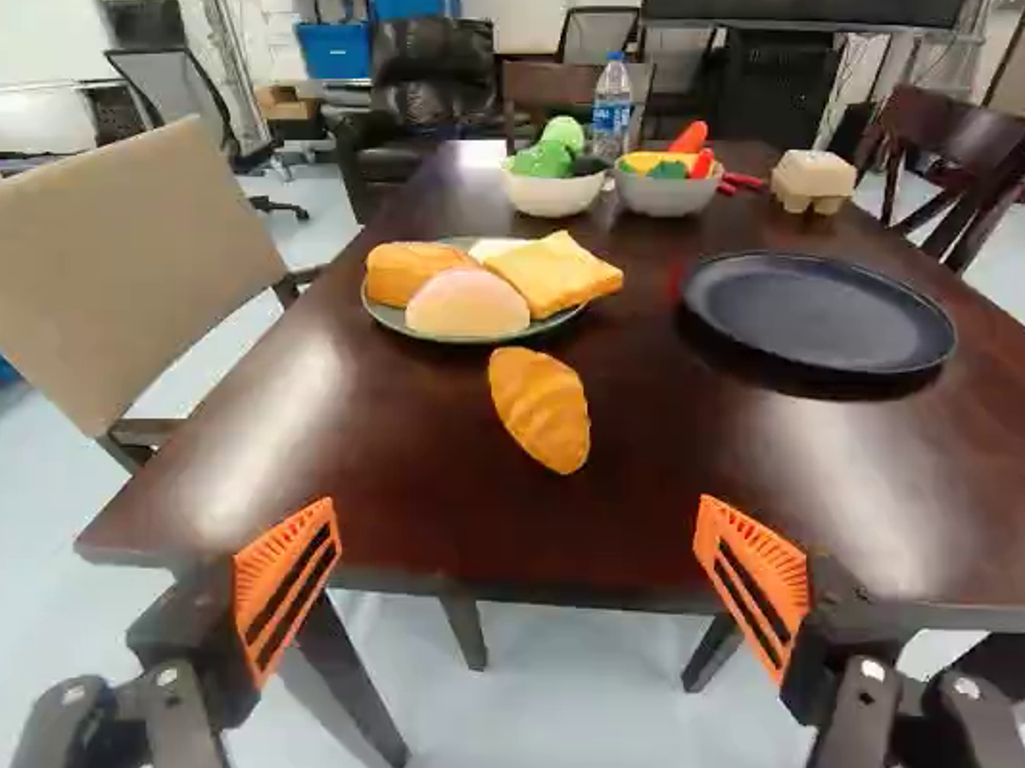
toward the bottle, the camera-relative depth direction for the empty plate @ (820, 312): farther
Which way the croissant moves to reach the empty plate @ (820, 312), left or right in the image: right.
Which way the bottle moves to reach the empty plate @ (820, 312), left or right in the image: right.
